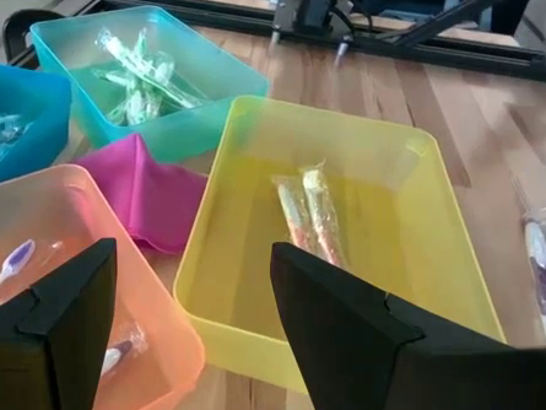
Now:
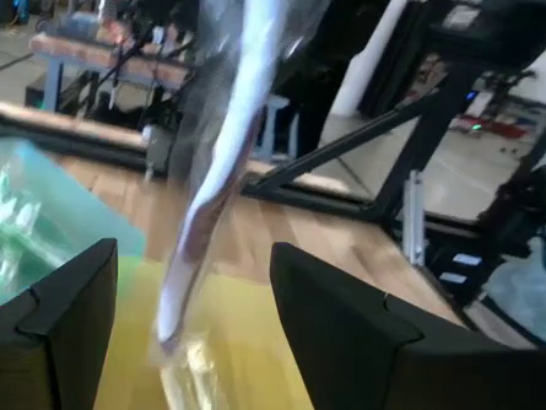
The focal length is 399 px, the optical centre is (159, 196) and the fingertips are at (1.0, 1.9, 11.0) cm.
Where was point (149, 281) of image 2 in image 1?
[275, 119]
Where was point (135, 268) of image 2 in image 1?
[261, 107]
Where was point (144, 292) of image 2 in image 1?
[267, 128]
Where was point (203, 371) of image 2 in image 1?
[316, 191]
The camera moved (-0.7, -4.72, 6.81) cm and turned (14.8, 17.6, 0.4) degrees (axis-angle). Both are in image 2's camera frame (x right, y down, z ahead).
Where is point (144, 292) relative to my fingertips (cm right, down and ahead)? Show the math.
Same point in image 1: (267, 128)
Lens distortion: small
Corrected for the turn = (267, 128) rotated by (-14.8, -17.6, -0.4) degrees = (141, 233)
Parallax in y = 233 − 292 = -59 px
Pixels from centre = 233 − 196 = 37 px
Depth = (focal length × move down − pixels from centre × move ahead) / parallax = (399 × (-4.72) − 37 × 6.81) / (-59) = (-1883.28 − 251.97) / (-59) = -2135.25 / (-59) = 36.2 cm
Right of the camera = (x − centre x) × depth / focal length = (144 − 159) × 36.2 / 399 = -1.4 cm
Down from the camera = (y − centre y) × depth / focal length = (292 − 196) × 36.2 / 399 = 8.7 cm
Offset = (right, down, depth) − fingertips = (-1.4, 8.7, 36.2) − (1.0, 1.9, 11.0) = (-2.4, 6.8, 25.2) cm
Would the fingertips close on that exact spot? no
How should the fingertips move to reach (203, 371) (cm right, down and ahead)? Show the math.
Same point in image 1: (316, 191)
Lens distortion: small
Corrected for the turn = (316, 191) rotated by (-14.8, -17.6, -0.4) degrees = (188, 293)
Parallax in y = 293 − 371 = -78 px
Pixels from centre = 293 − 196 = 97 px
Depth = (focal length × move down − pixels from centre × move ahead) / parallax = (399 × (-4.72) − 97 × 6.81) / (-78) = (-1883.28 − 660.57) / (-78) = -2543.85 / (-78) = 32.6 cm
Right of the camera = (x − centre x) × depth / focal length = (203 − 159) × 32.6 / 399 = 3.6 cm
Down from the camera = (y − centre y) × depth / focal length = (371 − 196) × 32.6 / 399 = 14.3 cm
Offset = (right, down, depth) − fingertips = (3.6, 14.3, 32.6) − (1.0, 1.9, 11.0) = (2.6, 12.4, 21.6) cm
Would the fingertips close on that exact spot? no
